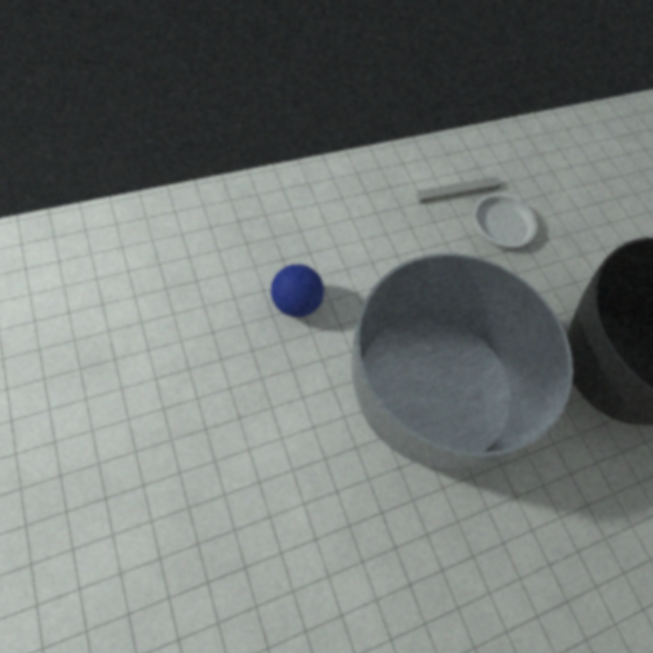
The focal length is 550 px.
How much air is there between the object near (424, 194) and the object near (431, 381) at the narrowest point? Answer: 4.7 inches
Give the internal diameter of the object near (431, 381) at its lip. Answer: 5.6 inches
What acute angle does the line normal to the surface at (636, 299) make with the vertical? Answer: 73°
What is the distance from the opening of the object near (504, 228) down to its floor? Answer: 0.3 inches
